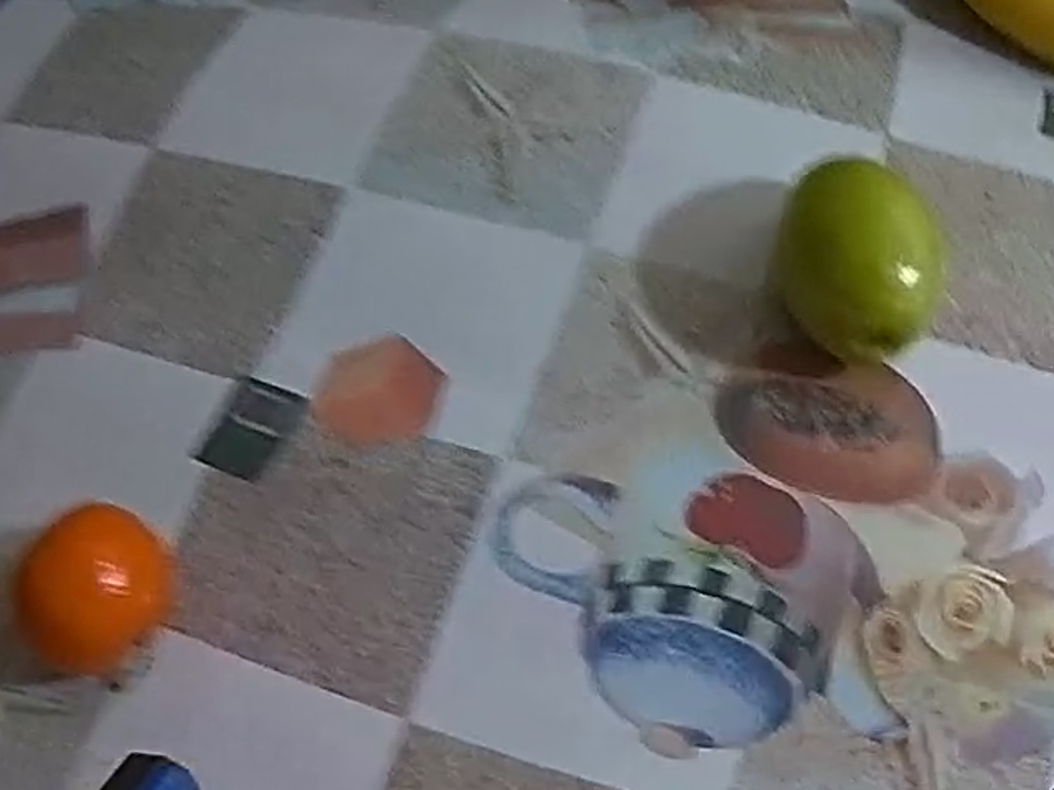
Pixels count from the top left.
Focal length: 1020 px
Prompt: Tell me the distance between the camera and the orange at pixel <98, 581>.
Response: I'd estimate 183 mm.

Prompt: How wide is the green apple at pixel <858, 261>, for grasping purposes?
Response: 43 mm or so.

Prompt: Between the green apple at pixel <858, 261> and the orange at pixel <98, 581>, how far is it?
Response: About 172 mm, straight-line.

